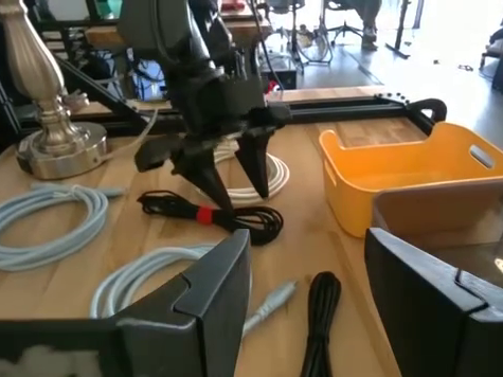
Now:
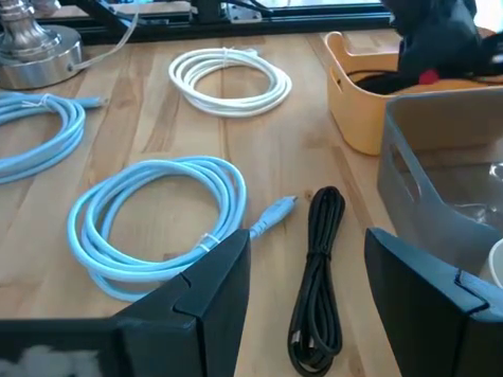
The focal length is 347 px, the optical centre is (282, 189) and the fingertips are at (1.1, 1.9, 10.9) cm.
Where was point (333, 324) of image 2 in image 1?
out of view
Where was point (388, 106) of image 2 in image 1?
[374, 200]
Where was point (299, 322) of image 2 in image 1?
out of view
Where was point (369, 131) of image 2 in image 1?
[361, 219]
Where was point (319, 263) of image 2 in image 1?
[318, 347]
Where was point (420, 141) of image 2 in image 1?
[407, 227]
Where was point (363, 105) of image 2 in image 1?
[354, 197]
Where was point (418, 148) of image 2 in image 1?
[405, 233]
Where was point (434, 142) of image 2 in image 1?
[419, 227]
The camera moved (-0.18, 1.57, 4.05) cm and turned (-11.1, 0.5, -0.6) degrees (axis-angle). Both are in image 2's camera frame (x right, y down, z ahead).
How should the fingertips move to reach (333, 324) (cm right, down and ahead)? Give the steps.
Match in image 1: out of view, so can't triangulate
Depth: about 21.7 cm
Right of the camera = (x - centre x) * depth / focal length = (333 - 282) * 21.7 / 347 = 3.2 cm
Down from the camera = (y - centre y) * depth / focal length = (324 - 189) * 21.7 / 347 = 8.4 cm
From the fingertips = (right, down, depth) - fingertips = (3.2, 8.4, 21.7) - (1.1, 1.9, 10.9) = (2.1, 6.5, 10.8) cm
Is that point where the fingertips would close? no
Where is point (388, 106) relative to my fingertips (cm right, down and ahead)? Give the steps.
Match in image 1: (374, 200)
Lens distortion: small
Without the rotation = (374, 200) rotated by (11.1, -0.5, 0.6) degrees = (372, 133)
Disparity in y = 133 - 106 = 27 px
Pixels from centre = 133 - 189 = -56 px
Depth = (focal length * move down - pixels from centre * move ahead) / disparity = (347 * 1.57 - (-56) * 4.05) / 27 = (544.79 - (-226.8)) / 27 = 771.59 / 27 = 28.6 cm
Right of the camera = (x - centre x) * depth / focal length = (388 - 282) * 28.6 / 347 = 8.7 cm
Down from the camera = (y - centre y) * depth / focal length = (106 - 189) * 28.6 / 347 = -6.8 cm
From the fingertips = (right, down, depth) - fingertips = (8.7, -6.8, 28.6) - (1.1, 1.9, 10.9) = (7.6, -8.7, 17.7) cm
Is that point where the fingertips would close? no
